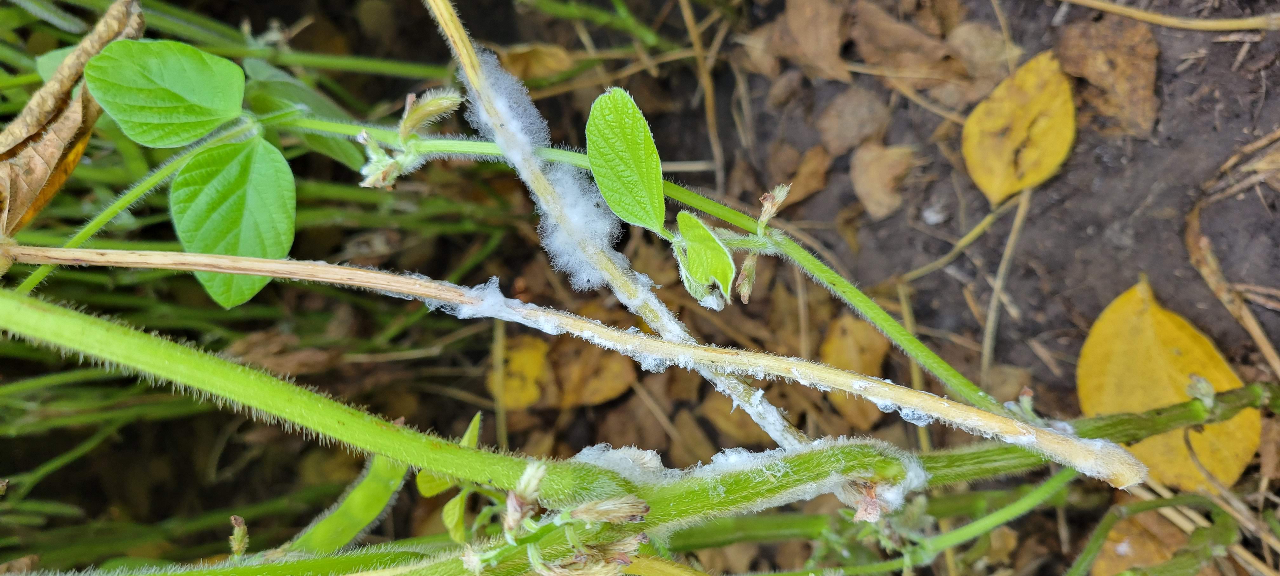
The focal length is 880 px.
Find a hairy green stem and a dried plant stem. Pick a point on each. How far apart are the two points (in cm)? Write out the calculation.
Hairy green stem: at (726, 215), depth ≈ 15.9 cm
Dried plant stem: at (1000, 285), depth ≈ 24.0 cm
Gap across the image ≈ 8.3 cm
Depth gap = 24.0 - 15.9 = 8.1 cm
Straight-line distance = sqrt(gap across the image^2 + depth gap^2) = sqrt(8.3^2 + 8.1^2) = 11.6 cm
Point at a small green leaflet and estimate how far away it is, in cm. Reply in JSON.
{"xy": [234, 211], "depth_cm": 16.6}
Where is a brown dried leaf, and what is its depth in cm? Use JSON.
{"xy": [1114, 70], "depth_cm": 21.1}
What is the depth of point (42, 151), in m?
0.157
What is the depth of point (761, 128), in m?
0.276
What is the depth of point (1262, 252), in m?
0.201
